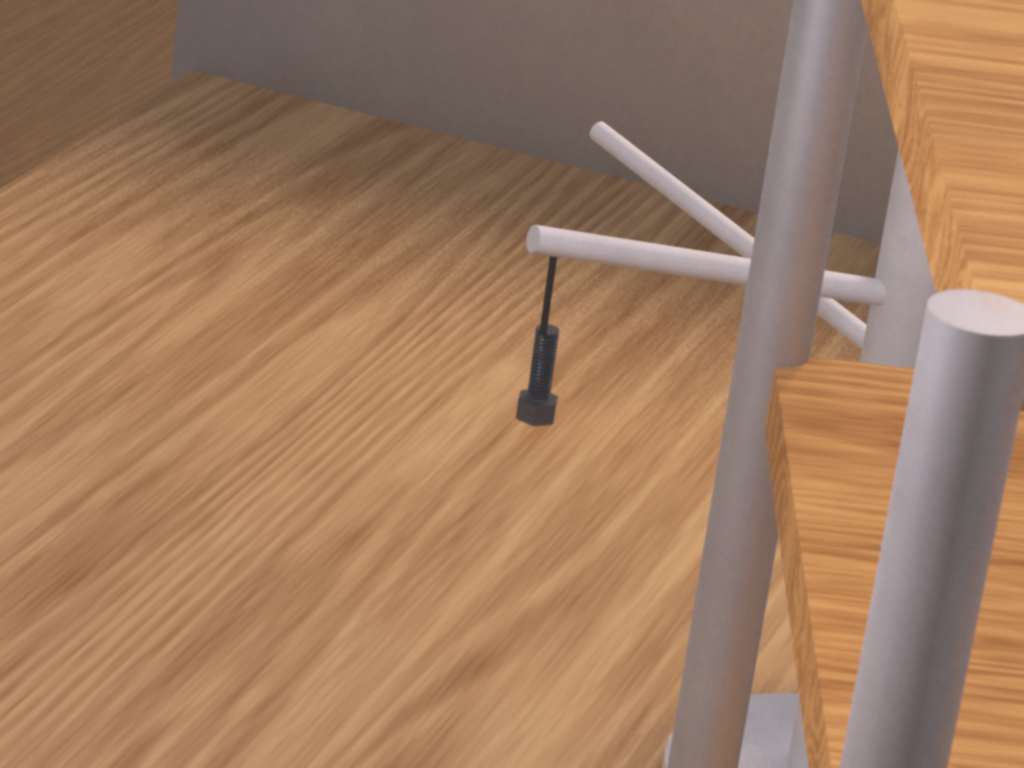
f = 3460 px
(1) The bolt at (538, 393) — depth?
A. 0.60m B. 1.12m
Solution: B
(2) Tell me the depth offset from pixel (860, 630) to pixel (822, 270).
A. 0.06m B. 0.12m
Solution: B
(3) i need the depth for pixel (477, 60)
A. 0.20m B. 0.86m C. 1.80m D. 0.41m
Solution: C
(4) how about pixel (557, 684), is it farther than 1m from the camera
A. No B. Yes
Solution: B
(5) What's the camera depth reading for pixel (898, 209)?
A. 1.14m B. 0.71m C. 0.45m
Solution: A
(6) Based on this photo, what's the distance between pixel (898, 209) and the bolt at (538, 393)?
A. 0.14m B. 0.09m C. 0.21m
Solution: A
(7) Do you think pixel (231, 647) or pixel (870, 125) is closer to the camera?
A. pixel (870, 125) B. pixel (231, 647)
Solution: B
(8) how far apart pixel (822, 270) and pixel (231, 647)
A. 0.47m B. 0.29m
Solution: A
